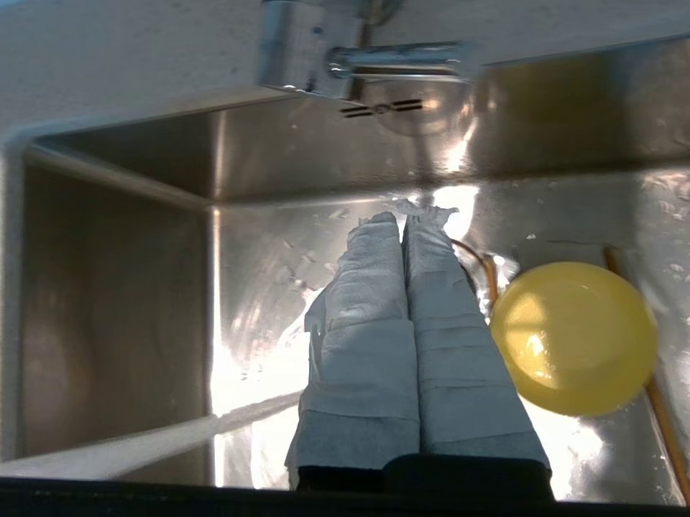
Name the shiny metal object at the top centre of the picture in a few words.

A faucet

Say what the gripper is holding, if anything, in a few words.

Nothing

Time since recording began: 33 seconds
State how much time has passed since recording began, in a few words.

33 seconds

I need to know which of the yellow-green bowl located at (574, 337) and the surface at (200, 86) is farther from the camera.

yellow-green bowl located at (574, 337)

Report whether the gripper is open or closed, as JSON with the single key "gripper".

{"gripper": "closed"}

